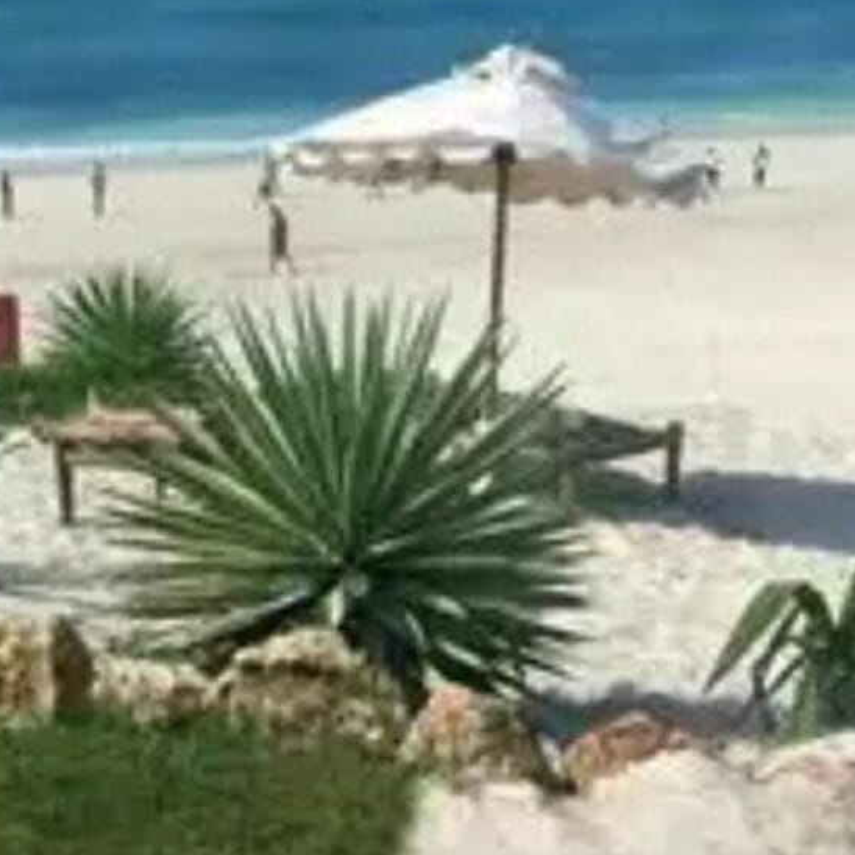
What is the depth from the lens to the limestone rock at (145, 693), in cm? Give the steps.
Opposite edges: (91, 684), (211, 701)
True size across the view ≈ 31.0 cm
Apparent size = √((211 − 91)² + (701 − 684)²) = 121 px
Focal length ≈ 3070 px
Distance from the camera = focal length × true size ÷ apparent size = 3070 × 31.0 ÷ 121 = 786.5 cm
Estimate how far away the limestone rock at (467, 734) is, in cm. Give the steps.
Opposite edges: (410, 724), (551, 766)
True size across the view ≈ 35.3 cm
Apparent size = √((551 − 410)² + (766 − 724)²) = 147 px
Distance from the camera = focal length × true size ÷ apparent size = 3070 × 35.3 ÷ 147 = 737.2 cm
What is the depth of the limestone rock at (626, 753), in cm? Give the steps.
Opposite edges: (564, 779), (686, 729)
True size across the view ≈ 31.9 cm
Apparent size = √((686 − 564)² + (779 − 729)²) = 132 px
Distance from the camera = focal length × true size ÷ apparent size = 3070 × 31.9 ÷ 132 = 741.9 cm
